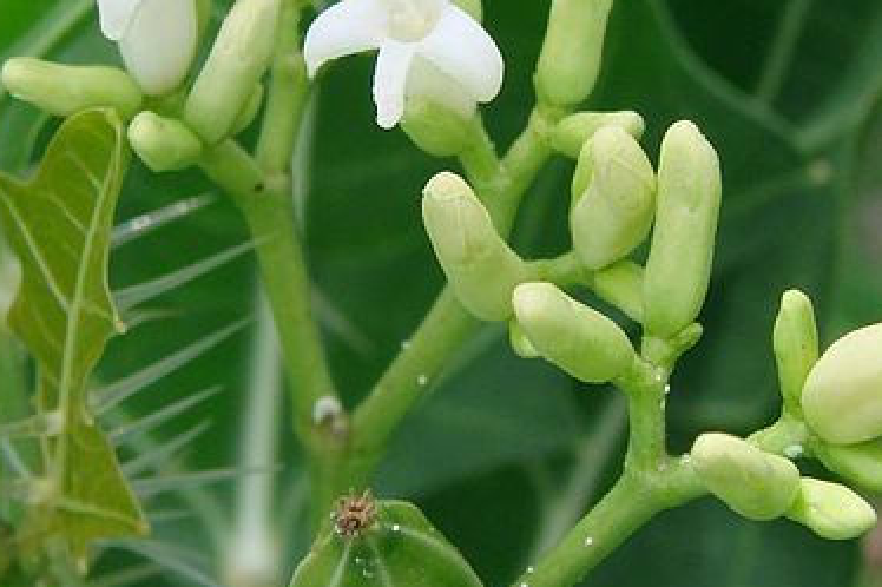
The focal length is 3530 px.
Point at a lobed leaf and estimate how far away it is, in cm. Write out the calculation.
Location: (71, 324)
Edges: (62, 126), (81, 555)
Size in pixels = √((81 − 62)² + (555 − 126)²) = 429 px
True size ≈ 2.1 cm
Distance = focal length × true size / size in pixels = 3530 × 2.1 / 429 = 17.3 cm
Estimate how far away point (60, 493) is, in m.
0.172
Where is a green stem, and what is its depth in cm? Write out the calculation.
Location: (281, 284)
Edges: (239, 147), (324, 467)
Size in pixels = √((324 − 239)² + (467 − 147)²) = 331 px
True size ≈ 1.6 cm
Distance = focal length × true size / size in pixels = 3530 × 1.6 / 331 = 17.1 cm
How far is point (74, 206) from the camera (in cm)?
16.8
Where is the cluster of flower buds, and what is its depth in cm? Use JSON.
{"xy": [857, 406], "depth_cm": 15.9}
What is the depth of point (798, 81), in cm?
22.5
